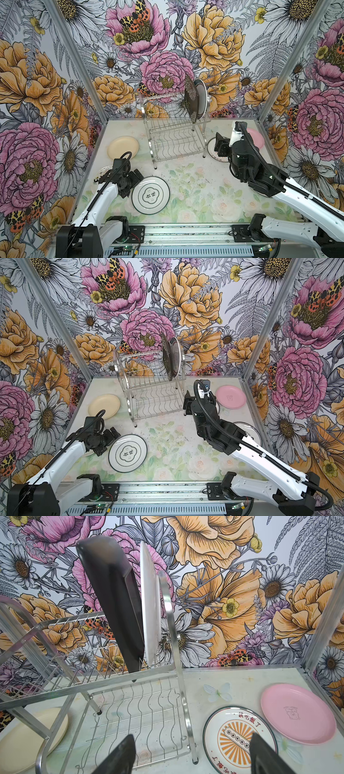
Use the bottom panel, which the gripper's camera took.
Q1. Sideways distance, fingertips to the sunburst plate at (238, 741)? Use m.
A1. right: 0.136 metres

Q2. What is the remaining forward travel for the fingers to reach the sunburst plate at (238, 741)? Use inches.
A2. 8.8 inches

